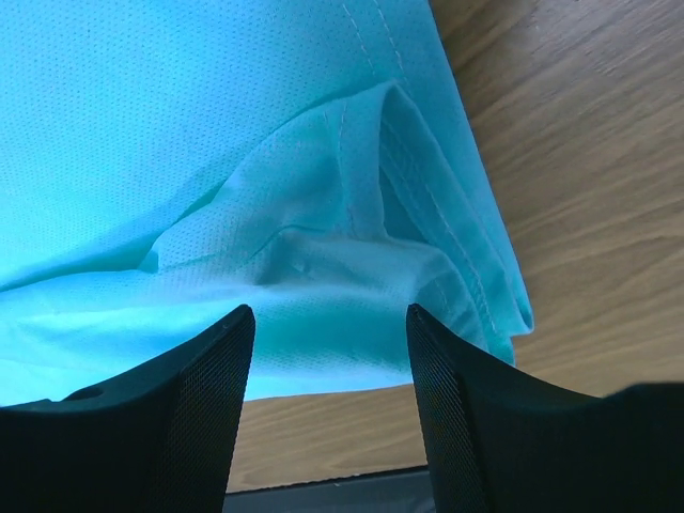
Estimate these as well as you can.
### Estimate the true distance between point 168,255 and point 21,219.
6.7 centimetres.

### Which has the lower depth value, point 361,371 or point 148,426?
Point 148,426.

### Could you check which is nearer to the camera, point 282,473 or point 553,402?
Point 553,402.

